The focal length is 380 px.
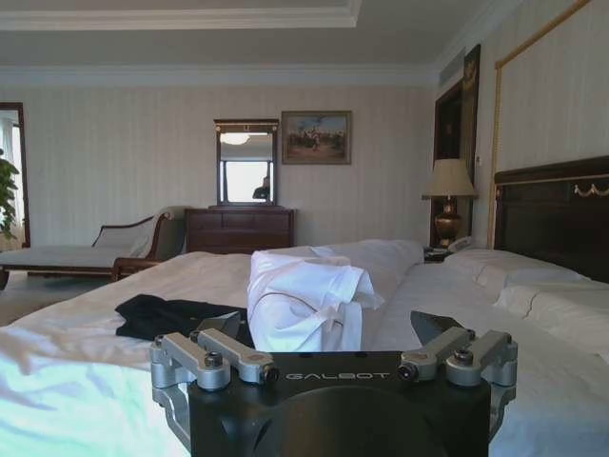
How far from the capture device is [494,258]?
2054 millimetres

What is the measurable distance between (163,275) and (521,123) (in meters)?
2.277

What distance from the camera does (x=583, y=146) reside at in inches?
69.57

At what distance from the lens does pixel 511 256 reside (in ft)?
6.902

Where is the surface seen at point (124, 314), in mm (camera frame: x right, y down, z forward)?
(-543, 243, 1110)

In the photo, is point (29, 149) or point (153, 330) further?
point (29, 149)

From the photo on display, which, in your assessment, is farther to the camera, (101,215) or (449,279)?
(101,215)

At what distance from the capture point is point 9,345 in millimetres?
952

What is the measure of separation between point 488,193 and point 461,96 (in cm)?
115.5

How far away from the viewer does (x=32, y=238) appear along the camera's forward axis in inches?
174.18

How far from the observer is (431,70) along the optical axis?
4109mm

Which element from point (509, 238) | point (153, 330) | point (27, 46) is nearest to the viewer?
point (153, 330)

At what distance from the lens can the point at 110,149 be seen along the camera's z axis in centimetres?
429.9

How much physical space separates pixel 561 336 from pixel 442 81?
345.2 centimetres

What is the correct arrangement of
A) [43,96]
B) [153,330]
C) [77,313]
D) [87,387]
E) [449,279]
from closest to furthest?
[87,387]
[153,330]
[77,313]
[449,279]
[43,96]

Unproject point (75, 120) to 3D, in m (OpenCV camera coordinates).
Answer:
(-2.661, -1.293, 4.285)

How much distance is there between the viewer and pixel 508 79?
251.2 cm

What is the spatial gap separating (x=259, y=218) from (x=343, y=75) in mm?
1842

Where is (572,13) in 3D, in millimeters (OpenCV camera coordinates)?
(1338, -1106, 1892)

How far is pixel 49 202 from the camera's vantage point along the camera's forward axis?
4.379m

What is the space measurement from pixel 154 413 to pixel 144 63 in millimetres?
4244

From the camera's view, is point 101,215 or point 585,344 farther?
point 101,215

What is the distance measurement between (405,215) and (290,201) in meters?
1.315
